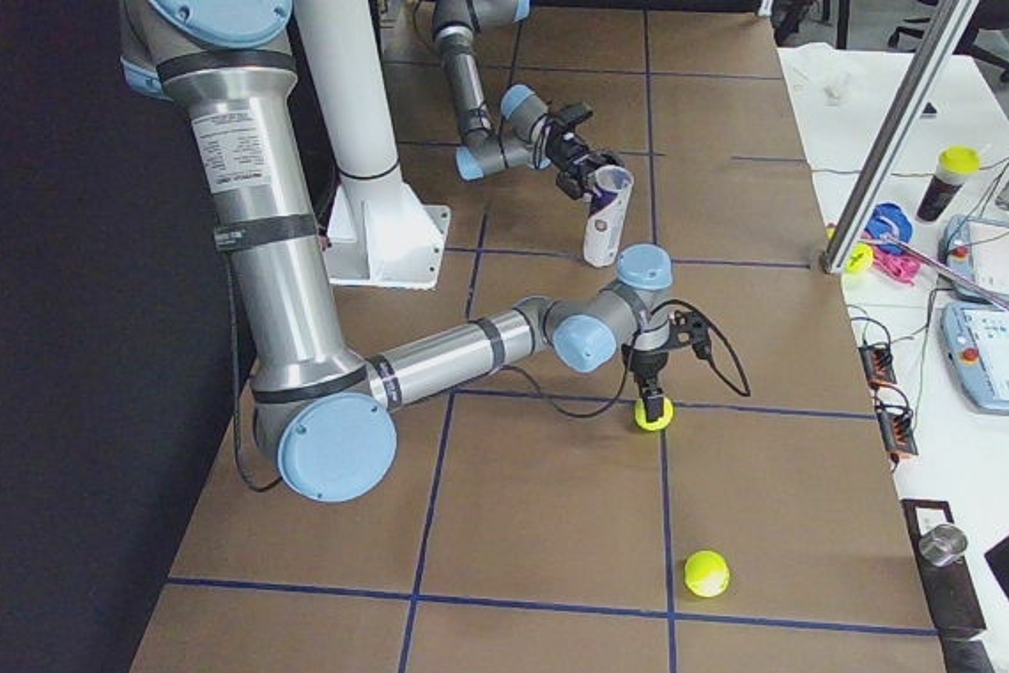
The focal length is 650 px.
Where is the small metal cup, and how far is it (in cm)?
(940, 544), 108.3 cm
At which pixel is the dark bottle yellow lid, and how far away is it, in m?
(955, 163), 1.561 m
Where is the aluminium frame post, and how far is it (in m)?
(947, 30), 1.016 m
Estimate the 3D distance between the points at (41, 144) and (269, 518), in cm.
61.0
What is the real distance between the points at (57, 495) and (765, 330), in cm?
125.1
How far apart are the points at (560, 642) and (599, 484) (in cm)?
28.1
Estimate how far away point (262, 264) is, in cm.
60.7
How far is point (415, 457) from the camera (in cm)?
117.0
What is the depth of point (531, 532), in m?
1.089
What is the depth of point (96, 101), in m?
0.881
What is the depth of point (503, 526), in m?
1.092
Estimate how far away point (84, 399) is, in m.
0.929
